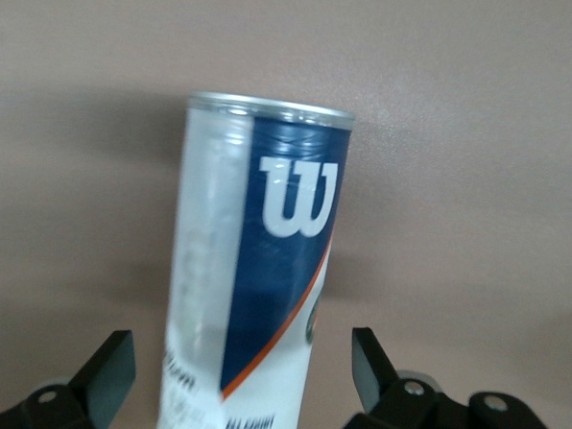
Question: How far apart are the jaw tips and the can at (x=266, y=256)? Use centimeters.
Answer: 4.8 cm

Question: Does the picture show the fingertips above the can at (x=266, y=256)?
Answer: no

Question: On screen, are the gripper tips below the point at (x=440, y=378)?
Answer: no

